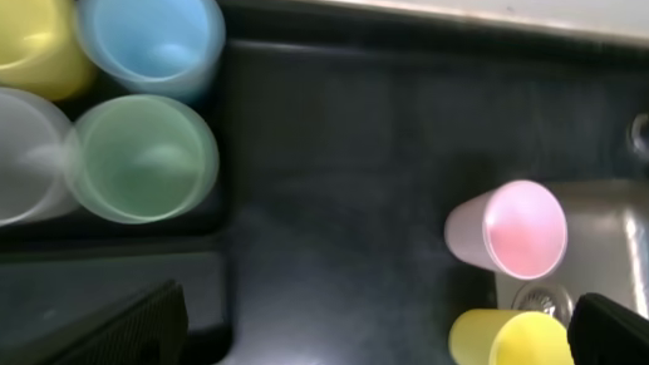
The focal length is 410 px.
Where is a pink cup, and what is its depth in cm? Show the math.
Position in the image: (506, 226)
Opposite edges: (455, 209), (564, 242)
Size in the image = √((564 - 455)² + (242 - 209)²) = 114 px
Real size ≈ 9.1 cm
Distance = focal length · real size / size in the image = 410 · 9.1 / 114 = 32.7 cm
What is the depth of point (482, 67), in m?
0.43
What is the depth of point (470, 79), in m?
0.42
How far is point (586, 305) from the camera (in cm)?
9.1
